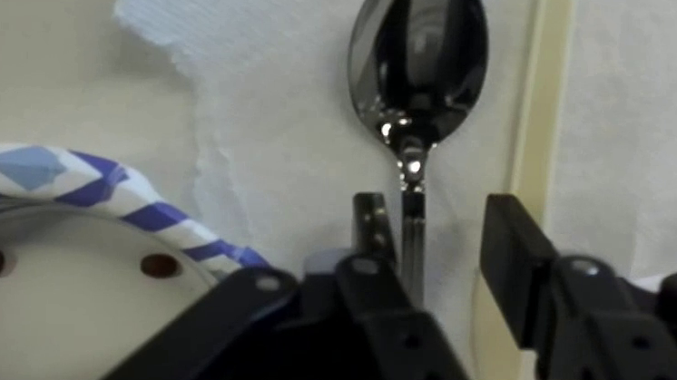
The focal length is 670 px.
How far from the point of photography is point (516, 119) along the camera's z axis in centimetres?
18.1

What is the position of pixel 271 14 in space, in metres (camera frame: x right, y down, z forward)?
(-0.017, -0.045, 0.169)

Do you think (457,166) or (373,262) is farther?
(457,166)

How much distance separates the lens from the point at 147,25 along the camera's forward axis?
16.5 centimetres

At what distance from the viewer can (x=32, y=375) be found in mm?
204

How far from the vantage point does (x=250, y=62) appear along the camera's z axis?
0.174 metres

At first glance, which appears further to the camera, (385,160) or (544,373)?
(385,160)

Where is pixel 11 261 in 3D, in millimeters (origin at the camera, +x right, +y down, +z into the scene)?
(-96, 21, 192)

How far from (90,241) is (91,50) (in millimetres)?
55

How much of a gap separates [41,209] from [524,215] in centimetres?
12.9

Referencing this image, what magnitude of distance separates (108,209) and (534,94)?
11.2 cm

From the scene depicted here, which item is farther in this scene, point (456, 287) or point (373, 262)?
point (456, 287)

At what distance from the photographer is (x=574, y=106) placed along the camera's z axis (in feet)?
0.590

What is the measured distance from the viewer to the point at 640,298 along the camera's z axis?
127 mm

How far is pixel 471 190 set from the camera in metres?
0.188

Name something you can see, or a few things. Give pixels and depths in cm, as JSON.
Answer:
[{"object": "pale flat stick", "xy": [544, 87], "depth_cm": 17.8}, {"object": "paper plate", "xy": [65, 336], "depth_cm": 20.0}, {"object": "white napkin", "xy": [297, 96], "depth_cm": 17.7}, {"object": "spoon", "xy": [418, 51], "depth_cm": 14.7}]

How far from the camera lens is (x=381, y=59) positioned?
15.2 centimetres

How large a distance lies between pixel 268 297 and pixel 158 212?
0.047m
